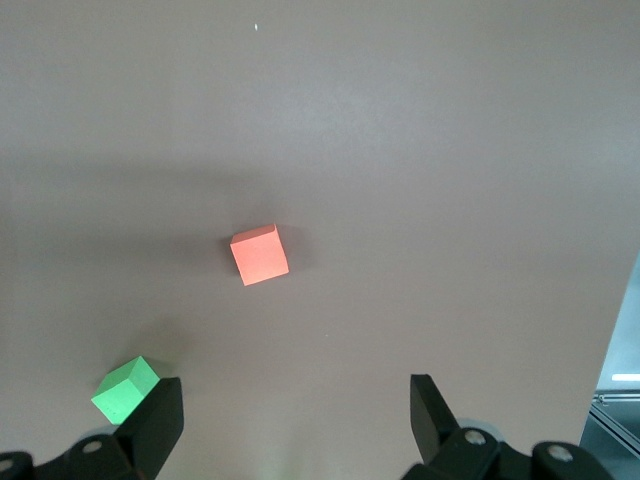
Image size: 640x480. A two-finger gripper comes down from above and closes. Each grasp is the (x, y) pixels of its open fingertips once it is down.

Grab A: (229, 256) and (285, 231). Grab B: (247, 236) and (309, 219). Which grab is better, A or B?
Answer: A

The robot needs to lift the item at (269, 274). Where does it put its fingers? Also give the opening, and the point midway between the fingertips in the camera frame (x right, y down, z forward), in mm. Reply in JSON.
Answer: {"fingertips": [[231, 260], [289, 243]], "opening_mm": 84, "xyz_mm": [-86, 14, 542]}

